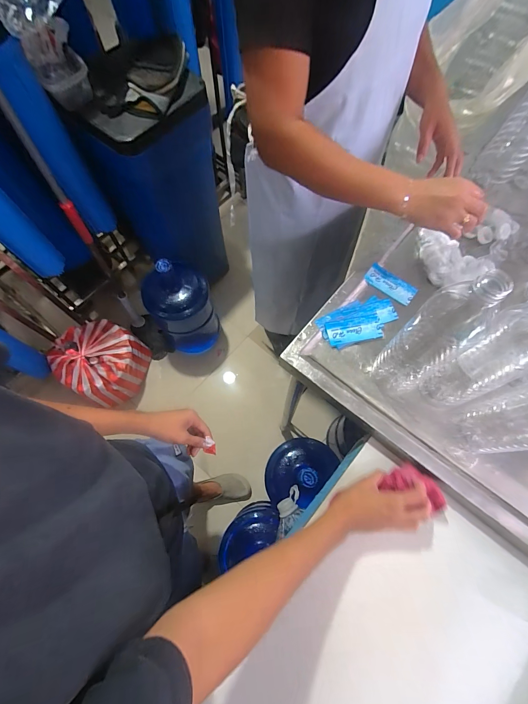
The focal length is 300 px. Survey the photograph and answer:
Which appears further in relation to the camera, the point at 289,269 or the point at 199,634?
the point at 289,269

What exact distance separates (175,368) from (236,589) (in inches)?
50.43

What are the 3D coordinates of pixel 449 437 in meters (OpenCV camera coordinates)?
(0.313, 0.150, 0.485)

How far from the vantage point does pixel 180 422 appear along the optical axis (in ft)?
1.78

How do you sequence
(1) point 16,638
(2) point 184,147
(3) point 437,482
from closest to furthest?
1. (1) point 16,638
2. (3) point 437,482
3. (2) point 184,147

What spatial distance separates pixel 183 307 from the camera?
1195 millimetres

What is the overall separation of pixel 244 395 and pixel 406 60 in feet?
3.83

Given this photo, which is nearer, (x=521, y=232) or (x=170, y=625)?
(x=170, y=625)

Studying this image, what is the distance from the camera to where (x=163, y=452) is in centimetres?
67.6

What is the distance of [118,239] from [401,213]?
1.48m

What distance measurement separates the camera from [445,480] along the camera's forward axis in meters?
0.45

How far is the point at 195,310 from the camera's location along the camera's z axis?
1.22 meters

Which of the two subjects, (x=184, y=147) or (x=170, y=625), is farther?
(x=184, y=147)

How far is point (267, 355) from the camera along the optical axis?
1.48 meters

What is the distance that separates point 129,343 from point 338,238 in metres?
0.92

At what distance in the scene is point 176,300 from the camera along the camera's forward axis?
1.18 m

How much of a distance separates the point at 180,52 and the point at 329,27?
574mm

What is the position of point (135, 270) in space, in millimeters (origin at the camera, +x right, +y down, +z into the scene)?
(-681, -405, 1724)

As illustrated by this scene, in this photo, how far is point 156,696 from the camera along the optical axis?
0.19 metres

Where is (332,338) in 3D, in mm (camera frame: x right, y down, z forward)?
(126, -16, 555)

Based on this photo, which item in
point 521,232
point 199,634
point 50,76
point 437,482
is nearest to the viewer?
point 199,634

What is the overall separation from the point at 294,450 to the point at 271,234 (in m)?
0.65

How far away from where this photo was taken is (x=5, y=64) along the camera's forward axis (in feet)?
2.55
